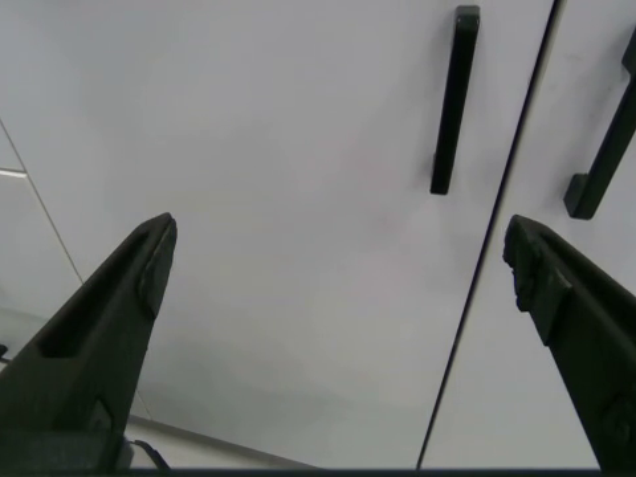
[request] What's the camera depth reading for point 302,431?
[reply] 53.0 centimetres
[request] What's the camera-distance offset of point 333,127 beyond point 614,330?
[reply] 19.5 centimetres
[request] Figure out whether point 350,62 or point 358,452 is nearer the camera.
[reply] point 350,62
